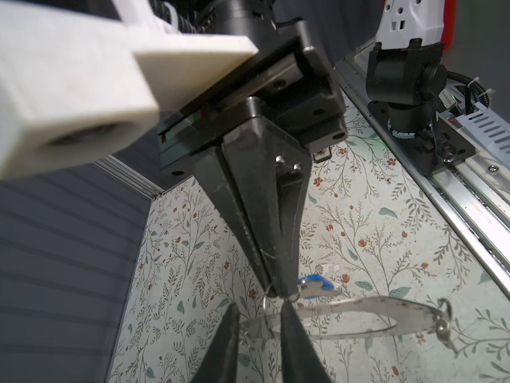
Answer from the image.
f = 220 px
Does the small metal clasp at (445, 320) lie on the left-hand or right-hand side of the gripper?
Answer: The answer is right.
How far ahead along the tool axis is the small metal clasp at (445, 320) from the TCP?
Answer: Roughly 87 mm.
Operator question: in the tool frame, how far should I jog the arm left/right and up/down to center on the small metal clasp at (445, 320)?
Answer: You'd move 208 mm to the right and 135 mm down.
